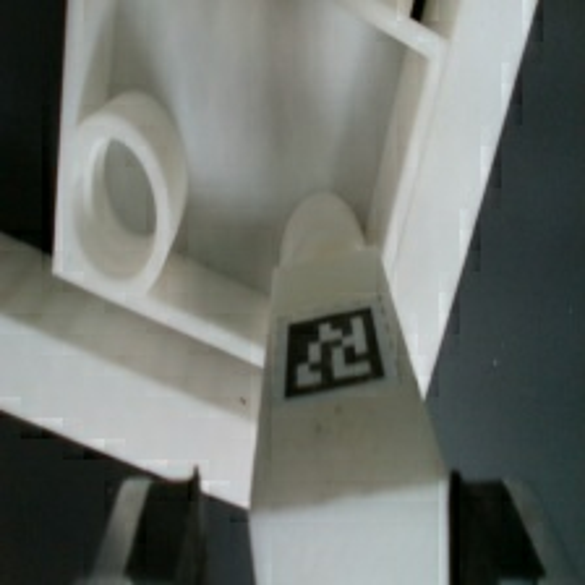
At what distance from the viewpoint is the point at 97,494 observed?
0.189 metres

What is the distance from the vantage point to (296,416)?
8.5 cm

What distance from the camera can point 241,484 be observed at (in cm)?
16.7

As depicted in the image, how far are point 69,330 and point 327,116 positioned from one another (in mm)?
104

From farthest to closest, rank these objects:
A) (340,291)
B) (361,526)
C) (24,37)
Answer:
1. (24,37)
2. (340,291)
3. (361,526)

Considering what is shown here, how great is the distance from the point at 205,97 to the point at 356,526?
0.357 feet

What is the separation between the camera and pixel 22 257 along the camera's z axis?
158 mm

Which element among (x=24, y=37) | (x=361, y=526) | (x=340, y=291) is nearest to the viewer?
(x=361, y=526)

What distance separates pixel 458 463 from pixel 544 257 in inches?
2.47

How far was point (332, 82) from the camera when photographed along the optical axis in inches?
5.85

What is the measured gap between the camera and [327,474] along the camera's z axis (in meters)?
0.074

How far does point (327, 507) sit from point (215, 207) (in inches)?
4.07

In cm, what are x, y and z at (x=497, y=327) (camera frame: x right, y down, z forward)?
(8.5, 0.9, 17.4)

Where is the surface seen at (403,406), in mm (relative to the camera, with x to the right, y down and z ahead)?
(21, 13, 80)

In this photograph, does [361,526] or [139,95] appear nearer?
[361,526]

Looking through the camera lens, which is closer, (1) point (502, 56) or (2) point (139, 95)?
(1) point (502, 56)

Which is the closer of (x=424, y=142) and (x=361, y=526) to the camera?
(x=361, y=526)

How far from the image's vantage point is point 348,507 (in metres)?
0.070

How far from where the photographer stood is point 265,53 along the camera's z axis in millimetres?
146

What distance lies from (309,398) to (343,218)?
0.227ft

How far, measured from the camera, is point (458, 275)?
0.135 m

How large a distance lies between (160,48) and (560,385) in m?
0.182

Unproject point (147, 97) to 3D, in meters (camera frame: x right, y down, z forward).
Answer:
(-0.053, -0.038, 0.147)
